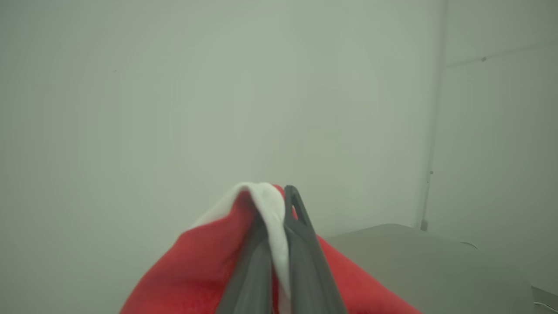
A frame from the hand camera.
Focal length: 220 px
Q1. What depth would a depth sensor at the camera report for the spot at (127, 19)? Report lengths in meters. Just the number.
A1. 0.528

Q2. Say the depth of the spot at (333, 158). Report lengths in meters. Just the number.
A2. 0.831

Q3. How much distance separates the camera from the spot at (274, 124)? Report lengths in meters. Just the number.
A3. 0.773

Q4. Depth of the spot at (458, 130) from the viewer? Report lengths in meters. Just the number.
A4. 0.908

